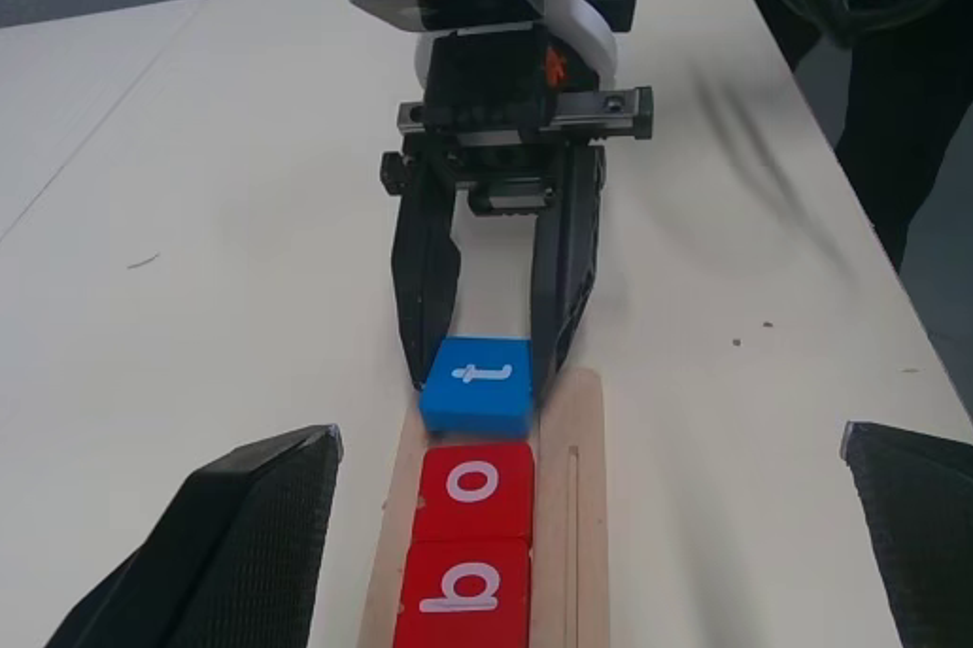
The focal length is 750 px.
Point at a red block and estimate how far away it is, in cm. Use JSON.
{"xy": [463, 609], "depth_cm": 16.9}
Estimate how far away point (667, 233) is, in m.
0.287
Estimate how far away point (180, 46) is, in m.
0.504
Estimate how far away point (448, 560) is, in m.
0.179
